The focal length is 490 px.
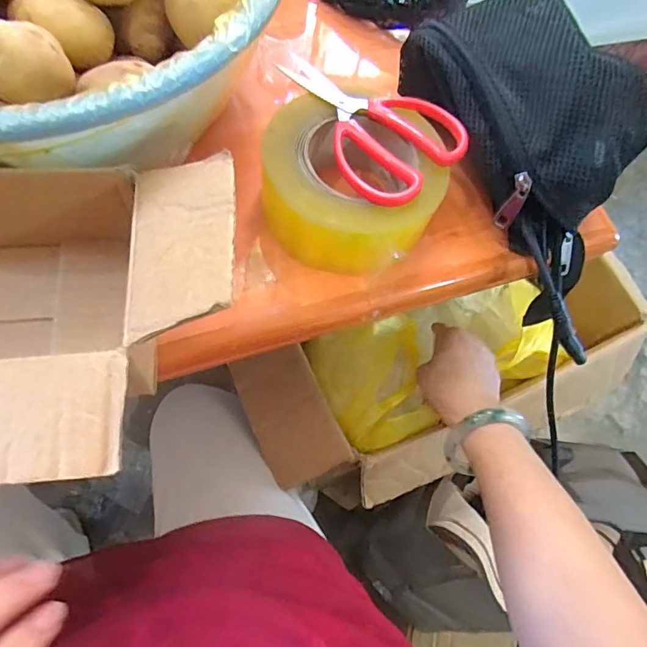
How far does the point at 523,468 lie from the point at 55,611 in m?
0.30

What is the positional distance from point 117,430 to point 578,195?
31.5 cm

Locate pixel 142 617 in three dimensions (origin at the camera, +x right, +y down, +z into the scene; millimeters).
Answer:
(-136, 221, 369)

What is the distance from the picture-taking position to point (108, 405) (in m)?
0.22

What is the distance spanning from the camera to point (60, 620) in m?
0.21

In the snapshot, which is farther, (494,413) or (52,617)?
(494,413)

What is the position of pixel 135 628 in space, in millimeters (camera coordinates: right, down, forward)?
(-137, 224, 360)

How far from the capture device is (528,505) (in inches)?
13.23

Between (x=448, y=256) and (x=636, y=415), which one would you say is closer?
(x=448, y=256)

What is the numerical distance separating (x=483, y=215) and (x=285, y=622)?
1.096ft

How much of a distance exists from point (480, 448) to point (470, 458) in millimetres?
12

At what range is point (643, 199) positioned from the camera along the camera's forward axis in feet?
4.19

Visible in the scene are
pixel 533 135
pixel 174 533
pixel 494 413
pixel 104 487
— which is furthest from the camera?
pixel 104 487

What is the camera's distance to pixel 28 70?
10.52 inches

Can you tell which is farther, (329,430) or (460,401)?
(329,430)

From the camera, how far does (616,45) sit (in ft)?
4.00

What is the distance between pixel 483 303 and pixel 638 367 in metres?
0.81

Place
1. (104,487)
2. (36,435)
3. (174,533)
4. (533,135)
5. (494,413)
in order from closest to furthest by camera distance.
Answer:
(36,435) → (533,135) → (494,413) → (174,533) → (104,487)

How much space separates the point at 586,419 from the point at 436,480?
71.3cm

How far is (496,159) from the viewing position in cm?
33.8

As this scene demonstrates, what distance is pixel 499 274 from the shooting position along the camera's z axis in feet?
1.24

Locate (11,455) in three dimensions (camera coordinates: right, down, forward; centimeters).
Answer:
(-12.8, 5.4, 20.1)

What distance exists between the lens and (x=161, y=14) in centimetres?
34.4
